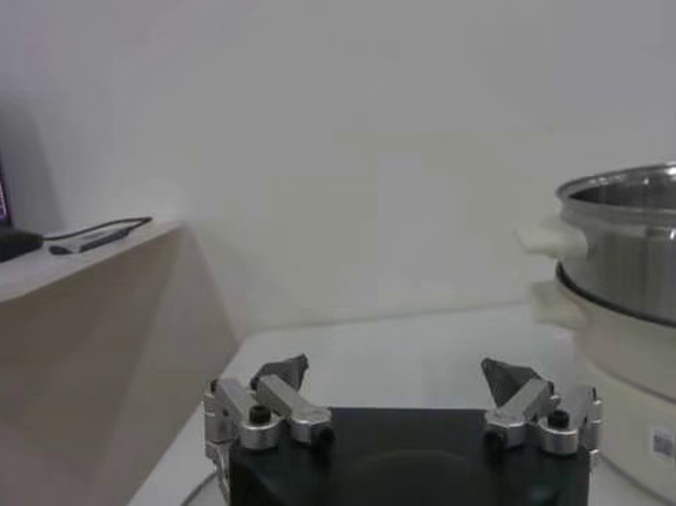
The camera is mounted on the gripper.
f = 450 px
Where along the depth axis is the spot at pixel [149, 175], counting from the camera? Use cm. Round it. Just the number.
74
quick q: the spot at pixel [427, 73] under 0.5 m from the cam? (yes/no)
No
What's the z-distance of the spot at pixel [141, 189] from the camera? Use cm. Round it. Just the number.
75
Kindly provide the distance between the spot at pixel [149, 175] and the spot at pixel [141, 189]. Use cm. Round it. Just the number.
3
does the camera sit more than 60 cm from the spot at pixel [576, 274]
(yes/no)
No
